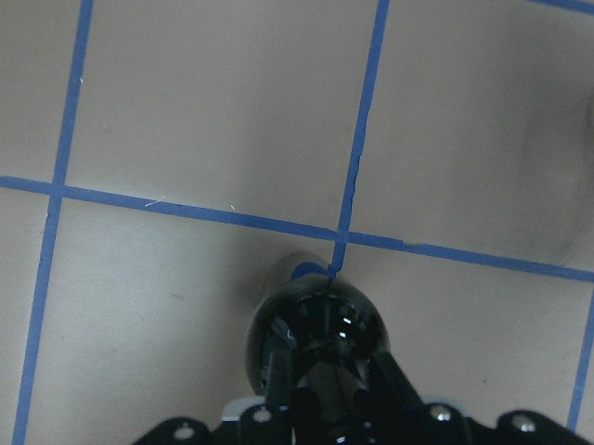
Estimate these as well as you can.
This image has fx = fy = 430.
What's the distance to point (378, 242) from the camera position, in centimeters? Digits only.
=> 37.8
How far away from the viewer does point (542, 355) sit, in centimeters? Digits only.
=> 39.4
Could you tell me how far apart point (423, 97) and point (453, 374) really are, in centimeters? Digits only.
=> 24.9
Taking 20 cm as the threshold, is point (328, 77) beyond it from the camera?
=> yes
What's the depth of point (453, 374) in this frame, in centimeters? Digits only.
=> 38.8
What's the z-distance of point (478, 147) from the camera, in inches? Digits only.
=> 15.0
